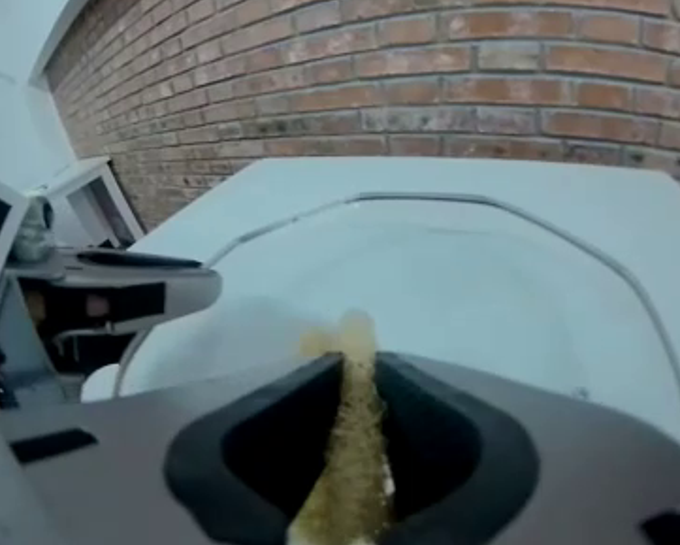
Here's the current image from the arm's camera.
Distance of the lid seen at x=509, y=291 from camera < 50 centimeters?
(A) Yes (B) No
(A)
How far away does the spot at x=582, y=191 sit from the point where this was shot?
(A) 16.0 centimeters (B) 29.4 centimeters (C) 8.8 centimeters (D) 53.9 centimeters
(B)
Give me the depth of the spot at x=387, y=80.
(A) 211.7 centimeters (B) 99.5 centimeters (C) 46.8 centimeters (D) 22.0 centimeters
(C)
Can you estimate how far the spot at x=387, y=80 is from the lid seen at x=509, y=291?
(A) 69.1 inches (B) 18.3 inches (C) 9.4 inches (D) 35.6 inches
(B)
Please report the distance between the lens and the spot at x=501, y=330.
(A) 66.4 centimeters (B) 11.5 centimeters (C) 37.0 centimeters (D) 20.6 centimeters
(D)
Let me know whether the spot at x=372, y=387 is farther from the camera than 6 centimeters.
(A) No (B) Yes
(B)
